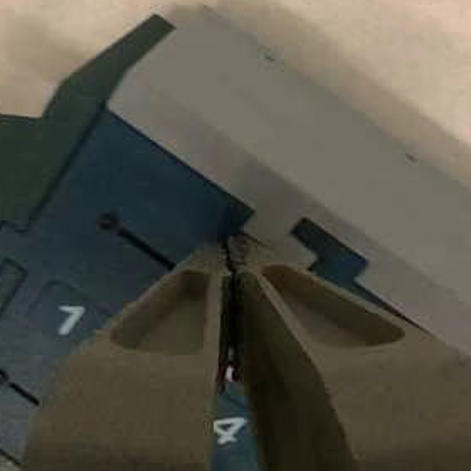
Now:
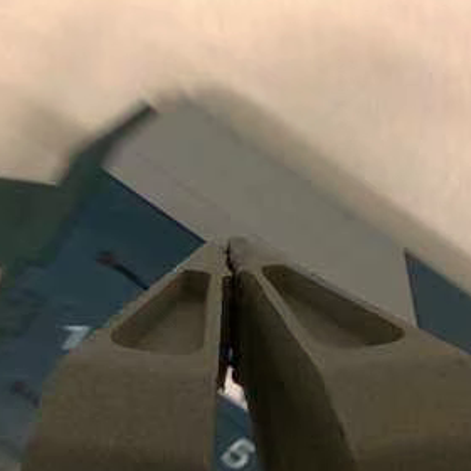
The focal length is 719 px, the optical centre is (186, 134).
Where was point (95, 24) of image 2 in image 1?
out of view
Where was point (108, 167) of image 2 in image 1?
[111, 104]
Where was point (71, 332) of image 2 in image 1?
[62, 313]
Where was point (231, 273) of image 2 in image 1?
on the gripper
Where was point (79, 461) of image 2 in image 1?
on the gripper
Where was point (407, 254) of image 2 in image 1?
out of view
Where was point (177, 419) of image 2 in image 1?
on the gripper
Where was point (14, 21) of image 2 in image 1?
out of view
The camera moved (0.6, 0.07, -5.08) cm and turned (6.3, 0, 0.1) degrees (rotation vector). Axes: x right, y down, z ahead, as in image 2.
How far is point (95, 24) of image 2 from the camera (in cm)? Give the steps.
Same point in image 1: out of view, so can't triangulate
Depth by eye ≈ 27.2 cm
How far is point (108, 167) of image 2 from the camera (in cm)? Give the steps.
Same point in image 1: (111, 104)
Lens distortion: small
With the camera's turn undone = (111, 104) rotated by (-6.3, 0, -0.1) degrees = (111, 183)
Shift in y = 183 − 167 = 16 px
Pixels from centre = 183 − 134 = 49 px
Depth = (focal length × move down − pixels from centre × move ahead) / shift = (719 × 0.07 − 49 × (-5.08)) / 16 = (50.33 − (-248.92)) / 16 = 299.25 / 16 = 18.7 cm
